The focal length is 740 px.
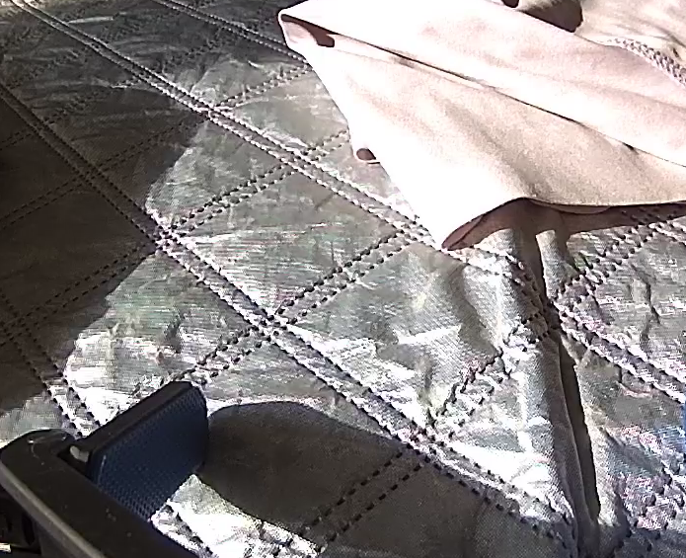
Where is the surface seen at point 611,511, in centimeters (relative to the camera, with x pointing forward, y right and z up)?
(13.2, 5.1, -4.6)

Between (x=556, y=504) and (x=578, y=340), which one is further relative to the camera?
(x=578, y=340)

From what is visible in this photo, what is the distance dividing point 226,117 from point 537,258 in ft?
0.414

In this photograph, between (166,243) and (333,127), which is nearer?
(166,243)

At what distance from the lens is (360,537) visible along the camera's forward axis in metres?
0.135

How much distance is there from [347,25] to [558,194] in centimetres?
10.8

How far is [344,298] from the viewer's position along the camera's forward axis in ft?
0.596

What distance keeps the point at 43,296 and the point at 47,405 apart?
39 millimetres

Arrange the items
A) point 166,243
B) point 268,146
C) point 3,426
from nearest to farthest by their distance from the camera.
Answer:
point 3,426, point 166,243, point 268,146

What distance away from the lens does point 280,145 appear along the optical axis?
23.8cm

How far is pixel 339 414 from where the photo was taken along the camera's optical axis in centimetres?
15.7

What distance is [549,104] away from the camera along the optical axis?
0.218 metres

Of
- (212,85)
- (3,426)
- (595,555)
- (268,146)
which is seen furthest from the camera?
(212,85)

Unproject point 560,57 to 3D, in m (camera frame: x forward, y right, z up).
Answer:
(0.215, 0.067, 0.069)

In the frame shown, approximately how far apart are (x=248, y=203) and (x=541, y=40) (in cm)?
10.4

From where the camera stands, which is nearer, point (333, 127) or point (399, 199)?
point (399, 199)

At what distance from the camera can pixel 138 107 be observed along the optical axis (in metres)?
0.265

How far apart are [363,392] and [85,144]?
150 mm

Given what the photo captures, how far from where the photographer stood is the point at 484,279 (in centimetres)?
18.0

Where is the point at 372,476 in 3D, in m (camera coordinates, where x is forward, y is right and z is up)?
(0.145, 0.005, -0.040)

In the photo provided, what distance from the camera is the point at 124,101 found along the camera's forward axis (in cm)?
27.1

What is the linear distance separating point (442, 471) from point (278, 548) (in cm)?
3.6

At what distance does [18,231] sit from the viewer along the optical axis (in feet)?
0.711
